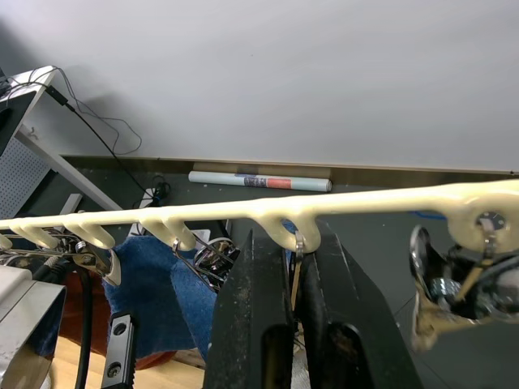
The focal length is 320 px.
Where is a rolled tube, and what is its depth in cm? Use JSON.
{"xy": [259, 179], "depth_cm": 126.4}
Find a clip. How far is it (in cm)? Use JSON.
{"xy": [298, 244], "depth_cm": 7.3}
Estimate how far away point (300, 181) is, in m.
1.234
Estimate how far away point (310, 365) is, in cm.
6.5
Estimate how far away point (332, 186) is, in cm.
123.0
